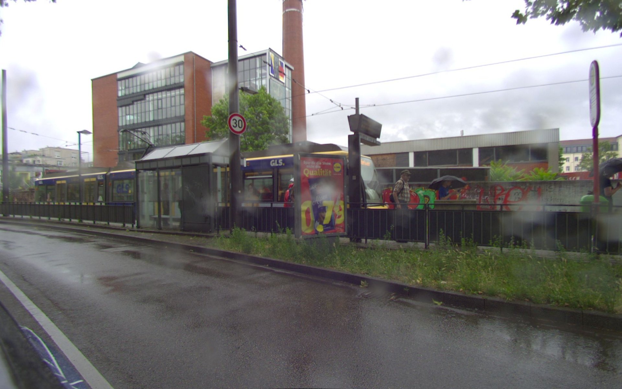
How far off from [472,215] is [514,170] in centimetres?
1244

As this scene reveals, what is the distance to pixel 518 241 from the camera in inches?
247

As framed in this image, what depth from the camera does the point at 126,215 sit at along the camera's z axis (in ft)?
43.0

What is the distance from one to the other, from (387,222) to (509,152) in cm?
1809

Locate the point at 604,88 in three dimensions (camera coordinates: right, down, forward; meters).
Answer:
(5.19, -1.77, 5.62)

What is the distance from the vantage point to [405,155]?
76.0ft

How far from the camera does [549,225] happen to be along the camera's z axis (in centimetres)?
610

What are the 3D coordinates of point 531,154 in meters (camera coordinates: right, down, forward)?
(16.20, -2.71, 23.26)

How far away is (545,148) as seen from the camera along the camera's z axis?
2156 centimetres

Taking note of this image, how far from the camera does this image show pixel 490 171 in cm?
1599

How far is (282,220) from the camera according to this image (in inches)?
358

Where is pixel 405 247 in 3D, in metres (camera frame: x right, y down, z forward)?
(2.23, 1.18, 7.24)

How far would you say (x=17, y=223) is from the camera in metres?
19.3

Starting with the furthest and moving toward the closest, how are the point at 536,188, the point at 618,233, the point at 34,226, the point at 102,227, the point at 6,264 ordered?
the point at 34,226 → the point at 536,188 → the point at 102,227 → the point at 6,264 → the point at 618,233

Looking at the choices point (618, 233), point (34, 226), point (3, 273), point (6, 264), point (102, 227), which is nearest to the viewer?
point (618, 233)

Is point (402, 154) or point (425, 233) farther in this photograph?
point (402, 154)

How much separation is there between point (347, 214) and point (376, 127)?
108 inches

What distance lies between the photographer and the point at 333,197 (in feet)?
24.6

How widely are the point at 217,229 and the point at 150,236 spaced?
2.76 meters

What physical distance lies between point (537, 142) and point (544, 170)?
442 cm

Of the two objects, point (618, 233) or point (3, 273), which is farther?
point (3, 273)

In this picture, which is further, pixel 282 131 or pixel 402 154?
pixel 282 131

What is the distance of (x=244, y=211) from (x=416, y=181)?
10.5 meters
